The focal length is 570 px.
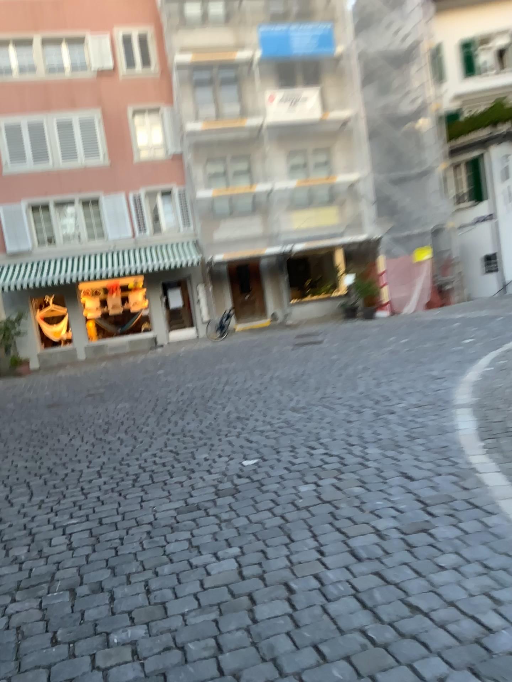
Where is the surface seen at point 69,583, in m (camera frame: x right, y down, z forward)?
(-0.93, 1.26, 2.85)

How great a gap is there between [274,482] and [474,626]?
1.97m

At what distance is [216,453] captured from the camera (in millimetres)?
4828

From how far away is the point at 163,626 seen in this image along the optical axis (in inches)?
93.7

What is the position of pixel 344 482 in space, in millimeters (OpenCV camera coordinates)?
(595, 993, 3783)

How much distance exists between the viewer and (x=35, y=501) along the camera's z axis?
416cm

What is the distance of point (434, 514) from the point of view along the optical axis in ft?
10.2

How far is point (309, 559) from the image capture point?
278 centimetres

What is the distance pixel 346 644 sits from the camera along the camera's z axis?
2102mm

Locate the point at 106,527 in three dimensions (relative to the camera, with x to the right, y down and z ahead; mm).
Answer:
(-915, 1199, 3500)

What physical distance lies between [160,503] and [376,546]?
1578mm

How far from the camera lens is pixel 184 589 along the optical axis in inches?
105

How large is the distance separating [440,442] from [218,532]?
79.9 inches

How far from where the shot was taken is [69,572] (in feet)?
9.73

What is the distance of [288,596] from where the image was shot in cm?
247
